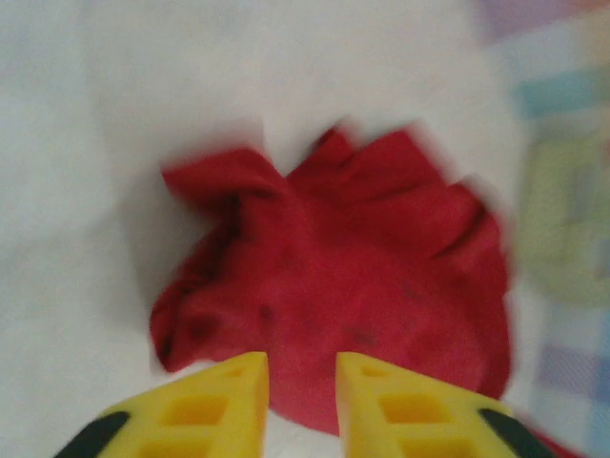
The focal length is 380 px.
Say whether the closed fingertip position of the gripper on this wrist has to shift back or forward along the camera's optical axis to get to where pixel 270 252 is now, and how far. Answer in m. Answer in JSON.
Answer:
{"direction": "forward", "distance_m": 0.086}

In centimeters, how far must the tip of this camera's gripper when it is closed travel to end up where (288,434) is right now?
19.8

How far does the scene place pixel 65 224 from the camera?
0.160 metres

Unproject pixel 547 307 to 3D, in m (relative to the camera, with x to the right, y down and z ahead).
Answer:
(0.489, 0.152, 0.731)

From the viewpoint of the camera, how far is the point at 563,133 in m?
0.611

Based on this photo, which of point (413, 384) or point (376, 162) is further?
point (376, 162)

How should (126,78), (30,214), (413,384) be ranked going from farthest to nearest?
(126,78) → (30,214) → (413,384)

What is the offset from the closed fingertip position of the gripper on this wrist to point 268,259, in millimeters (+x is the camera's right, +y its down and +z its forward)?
(-16, -22, 85)

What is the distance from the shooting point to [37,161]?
152 millimetres

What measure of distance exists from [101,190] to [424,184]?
230 mm

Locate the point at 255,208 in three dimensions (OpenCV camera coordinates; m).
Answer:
(-0.021, -0.010, 0.179)

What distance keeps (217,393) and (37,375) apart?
0.434ft

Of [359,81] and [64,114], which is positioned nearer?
[64,114]

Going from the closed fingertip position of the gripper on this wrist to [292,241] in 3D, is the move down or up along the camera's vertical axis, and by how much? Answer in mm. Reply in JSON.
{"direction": "up", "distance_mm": 29}

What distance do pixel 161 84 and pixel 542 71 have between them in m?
0.538

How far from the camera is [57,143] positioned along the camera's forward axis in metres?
0.156

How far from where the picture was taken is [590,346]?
0.721 m

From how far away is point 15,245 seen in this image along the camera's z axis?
14.9 cm

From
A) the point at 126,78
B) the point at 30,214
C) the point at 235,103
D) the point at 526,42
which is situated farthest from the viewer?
the point at 526,42

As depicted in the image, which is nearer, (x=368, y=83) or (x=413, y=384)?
(x=413, y=384)

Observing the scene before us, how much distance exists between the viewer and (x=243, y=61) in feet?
0.712

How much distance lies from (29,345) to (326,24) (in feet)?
0.846

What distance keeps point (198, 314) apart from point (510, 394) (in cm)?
63.3

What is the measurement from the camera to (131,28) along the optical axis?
17.4cm

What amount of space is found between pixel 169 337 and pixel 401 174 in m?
0.208

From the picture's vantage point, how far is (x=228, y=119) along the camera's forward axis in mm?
213

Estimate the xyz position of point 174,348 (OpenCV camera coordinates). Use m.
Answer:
(-0.055, 0.052, 0.163)
